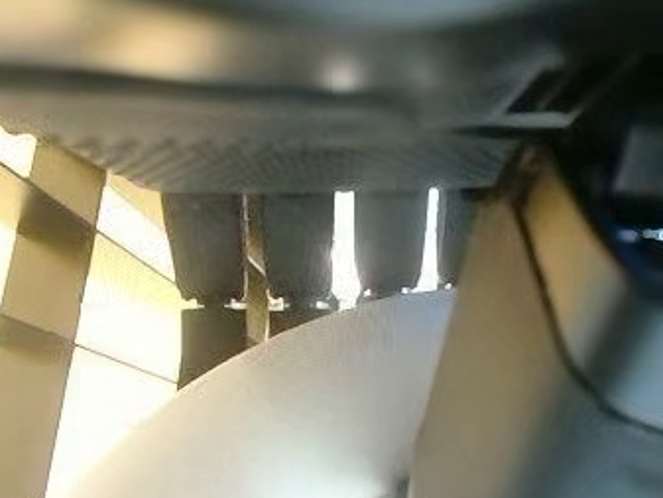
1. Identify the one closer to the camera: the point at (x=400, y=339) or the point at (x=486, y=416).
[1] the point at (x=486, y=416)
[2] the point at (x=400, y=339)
1
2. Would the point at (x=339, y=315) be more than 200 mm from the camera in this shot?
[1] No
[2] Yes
1
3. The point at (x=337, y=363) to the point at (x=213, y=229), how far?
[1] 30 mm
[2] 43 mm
2
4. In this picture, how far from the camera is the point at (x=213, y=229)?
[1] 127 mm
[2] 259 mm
1
